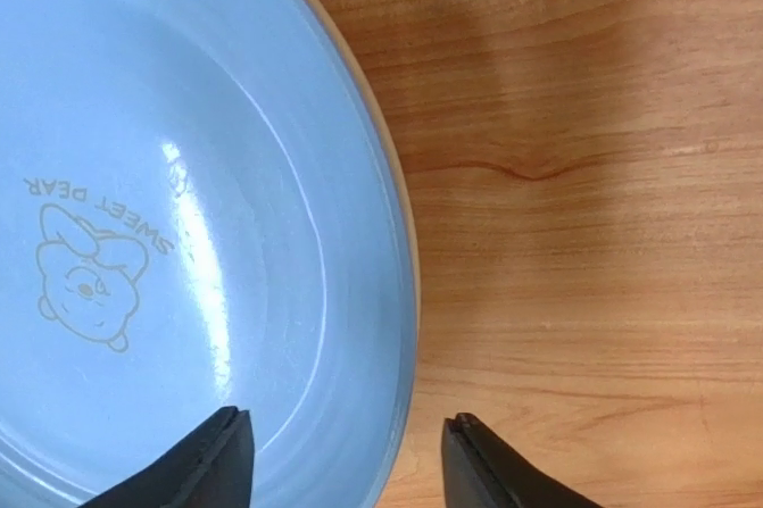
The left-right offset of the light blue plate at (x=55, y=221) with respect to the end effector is 77mm left.
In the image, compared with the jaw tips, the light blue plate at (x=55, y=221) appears higher.
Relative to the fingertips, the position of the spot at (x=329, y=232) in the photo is higher.
